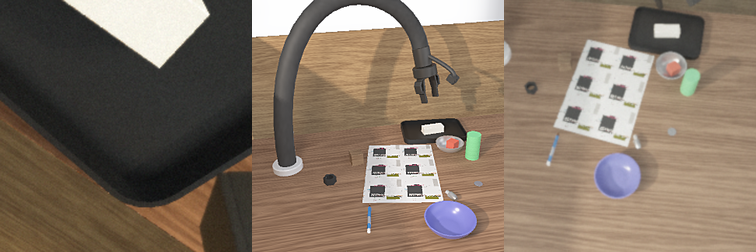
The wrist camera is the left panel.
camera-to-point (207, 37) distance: 8.5 inches
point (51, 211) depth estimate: 22.0 inches
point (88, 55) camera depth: 8.6 inches
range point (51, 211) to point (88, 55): 14.7 inches
